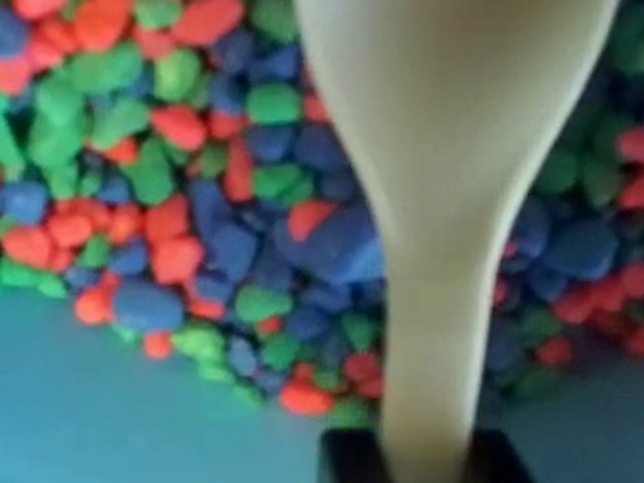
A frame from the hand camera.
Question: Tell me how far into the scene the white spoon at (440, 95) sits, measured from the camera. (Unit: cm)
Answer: Roughly 14.7 centimetres.

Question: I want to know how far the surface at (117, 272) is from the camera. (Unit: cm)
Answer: Maybe 18.1 centimetres.

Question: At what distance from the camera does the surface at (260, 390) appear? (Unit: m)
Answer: Depth: 0.197 metres.

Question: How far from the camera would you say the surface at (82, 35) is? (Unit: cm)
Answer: The depth is 15.4 centimetres.

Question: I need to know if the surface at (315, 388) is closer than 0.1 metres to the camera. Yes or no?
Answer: no

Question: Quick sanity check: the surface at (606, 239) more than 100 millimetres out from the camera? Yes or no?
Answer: yes

